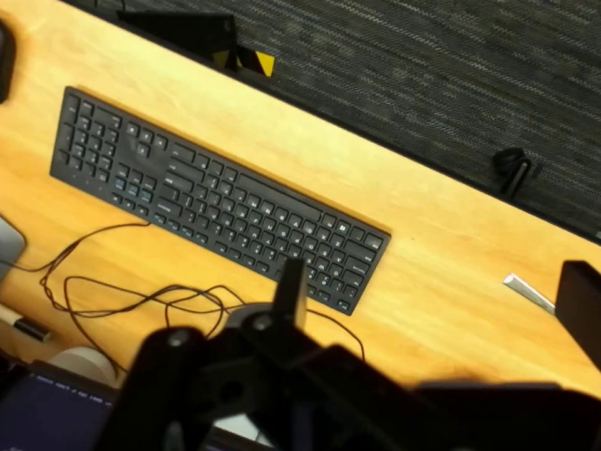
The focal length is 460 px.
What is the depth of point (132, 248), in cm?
68.3
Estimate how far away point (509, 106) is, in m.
1.23
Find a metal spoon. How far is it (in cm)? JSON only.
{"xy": [530, 293], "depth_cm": 56.1}
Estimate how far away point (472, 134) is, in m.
1.28
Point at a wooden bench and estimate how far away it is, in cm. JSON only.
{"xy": [460, 264], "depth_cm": 56.5}
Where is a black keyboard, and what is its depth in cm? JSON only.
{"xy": [218, 204], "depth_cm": 60.2}
